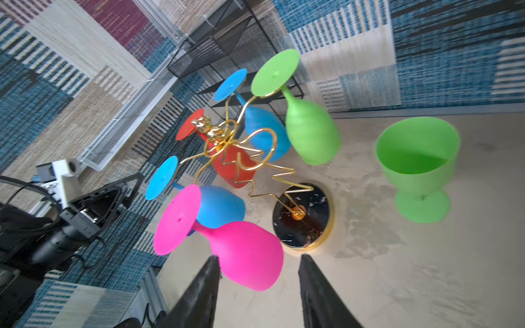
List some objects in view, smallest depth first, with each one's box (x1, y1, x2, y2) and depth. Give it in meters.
pink plastic goblet: [153, 185, 284, 291]; 0.251 m
green plastic goblet: [376, 117, 460, 223]; 0.277 m
green plastic goblet: [251, 49, 341, 165]; 0.288 m

